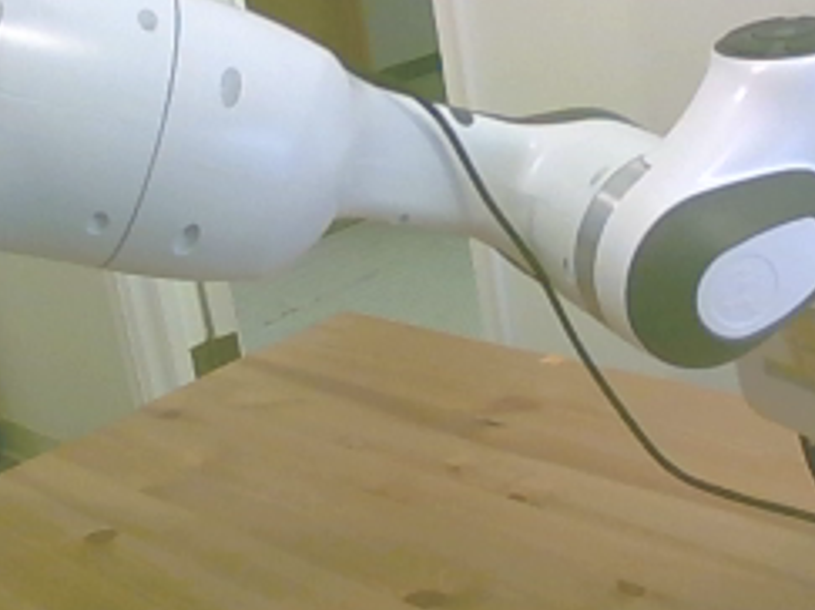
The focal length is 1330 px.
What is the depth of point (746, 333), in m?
0.58
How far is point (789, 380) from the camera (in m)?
0.73
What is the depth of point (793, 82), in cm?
58.4
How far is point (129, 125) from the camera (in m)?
0.44
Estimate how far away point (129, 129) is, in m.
0.44
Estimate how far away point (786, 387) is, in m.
0.74
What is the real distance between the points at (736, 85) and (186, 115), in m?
0.26
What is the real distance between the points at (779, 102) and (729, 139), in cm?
2.8
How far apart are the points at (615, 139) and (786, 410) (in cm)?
21.3
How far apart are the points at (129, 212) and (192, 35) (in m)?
0.07
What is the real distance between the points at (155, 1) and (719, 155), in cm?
24.9
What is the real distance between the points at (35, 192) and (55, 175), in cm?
0.9
